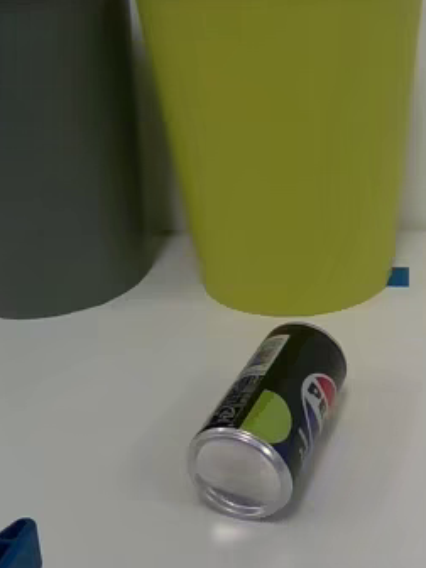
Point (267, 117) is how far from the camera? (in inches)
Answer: The camera is 16.7 in from point (267, 117).
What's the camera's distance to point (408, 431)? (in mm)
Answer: Maybe 357 mm.
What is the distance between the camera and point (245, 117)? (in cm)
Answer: That's 42.7 cm.
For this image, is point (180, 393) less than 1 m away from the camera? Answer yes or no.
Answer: yes
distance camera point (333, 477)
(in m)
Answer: I'd say 0.331 m.
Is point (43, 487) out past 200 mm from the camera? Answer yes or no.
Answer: yes
